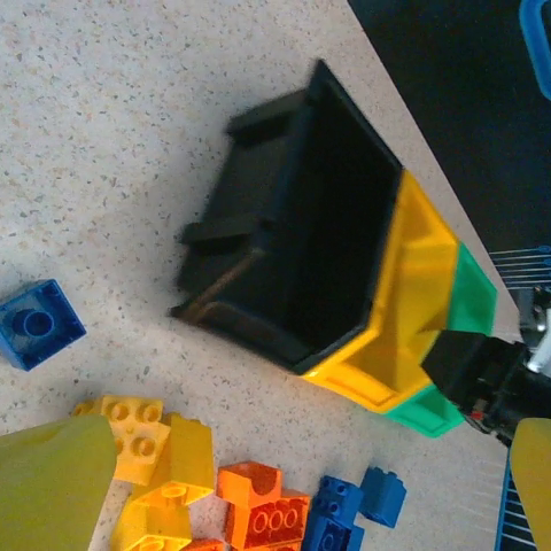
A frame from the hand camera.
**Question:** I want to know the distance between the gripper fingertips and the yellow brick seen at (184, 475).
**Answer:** 174 millimeters

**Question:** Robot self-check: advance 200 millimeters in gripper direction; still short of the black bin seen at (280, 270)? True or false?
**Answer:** True

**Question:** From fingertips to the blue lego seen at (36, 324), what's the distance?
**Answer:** 174 millimeters

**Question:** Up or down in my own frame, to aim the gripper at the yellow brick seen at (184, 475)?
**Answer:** Down

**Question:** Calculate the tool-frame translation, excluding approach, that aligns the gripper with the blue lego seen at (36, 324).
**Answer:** 130 millimeters to the left, 43 millimeters down

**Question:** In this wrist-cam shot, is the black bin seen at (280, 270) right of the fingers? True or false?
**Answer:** False

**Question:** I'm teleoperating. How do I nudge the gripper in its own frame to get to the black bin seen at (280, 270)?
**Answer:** 25 millimeters to the left, 84 millimeters down, 248 millimeters forward

